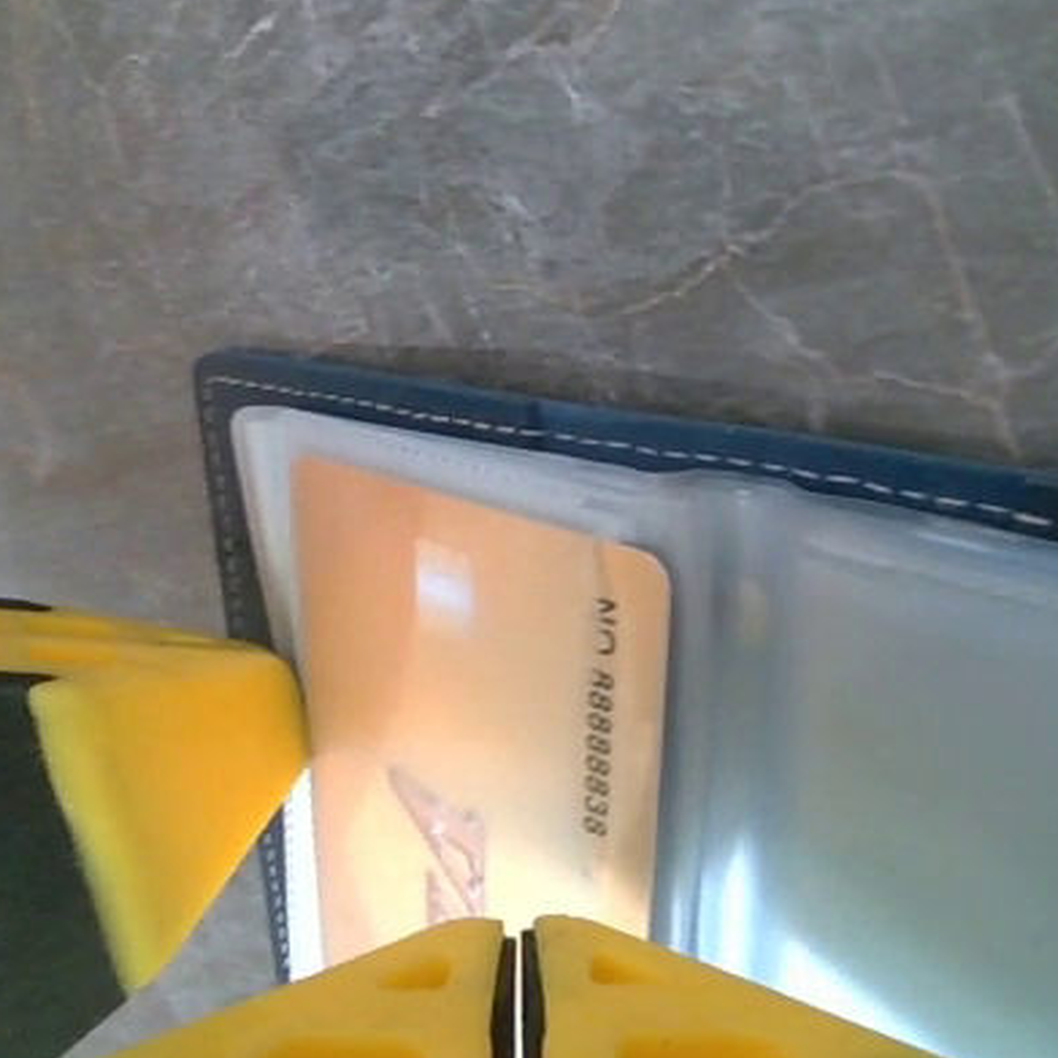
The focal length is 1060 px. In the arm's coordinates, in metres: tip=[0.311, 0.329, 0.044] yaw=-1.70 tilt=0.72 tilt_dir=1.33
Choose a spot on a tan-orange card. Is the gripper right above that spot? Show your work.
Tan-orange card: pixel (453, 723)
Where the gripper would land: (624, 877)
Gap right in the image ≈ -0.024 m
Gap up in the image ≈ 0.008 m
Image right, in the arm's axes = (cos(yaw), sin(yaw)) = (cos(-1.70), sin(-1.70)) = (-0.129, -0.992)
Image up, in the arm's axes = (-sin(yaw), cos(yaw)) = (0.992, -0.129)
Move = gap right × image right + gap up × image up = -0.024 × (-0.129, -0.992) + 0.008 × (0.992, -0.129) = (0.011, 0.023) m
Target = tip + move = (0.311, 0.329) + (0.011, 0.023) = (0.322, 0.352) m
Distance to move = √(0.011² + 0.023²) = 0.025 m
Lined up (within 0.02 m)? 0.025 ≥ 0.02, so no
